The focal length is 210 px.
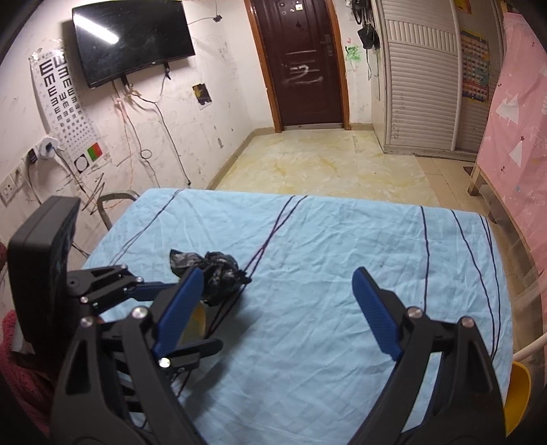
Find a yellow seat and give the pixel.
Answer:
[516, 394]

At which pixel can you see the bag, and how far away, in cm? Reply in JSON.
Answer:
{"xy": [219, 277], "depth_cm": 15.1}

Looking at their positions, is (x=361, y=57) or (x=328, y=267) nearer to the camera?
(x=328, y=267)

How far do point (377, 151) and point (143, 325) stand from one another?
2.055 meters

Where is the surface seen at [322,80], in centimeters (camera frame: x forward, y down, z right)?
(192.7, -148.0, 49.3)

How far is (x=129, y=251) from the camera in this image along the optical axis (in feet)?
0.823

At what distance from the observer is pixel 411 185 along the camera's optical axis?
132.8cm

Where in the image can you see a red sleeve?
(21, 370)

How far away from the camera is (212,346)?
128 millimetres

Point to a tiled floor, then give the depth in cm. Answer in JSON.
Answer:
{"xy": [325, 164], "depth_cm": 171.6}

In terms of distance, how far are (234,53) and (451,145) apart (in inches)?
96.48

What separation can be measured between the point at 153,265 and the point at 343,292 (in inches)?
8.62

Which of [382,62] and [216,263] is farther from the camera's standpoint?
[382,62]

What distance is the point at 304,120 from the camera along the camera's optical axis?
7.589 ft

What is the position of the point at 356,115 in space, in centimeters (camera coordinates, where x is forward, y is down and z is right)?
(207.7, -114.2, 89.4)

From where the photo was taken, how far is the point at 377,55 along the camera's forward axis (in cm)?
119.8

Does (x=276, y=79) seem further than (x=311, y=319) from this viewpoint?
Yes

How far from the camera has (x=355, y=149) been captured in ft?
6.022

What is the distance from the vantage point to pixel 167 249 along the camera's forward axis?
0.241m

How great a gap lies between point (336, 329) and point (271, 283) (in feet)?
0.235

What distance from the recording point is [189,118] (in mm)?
1367
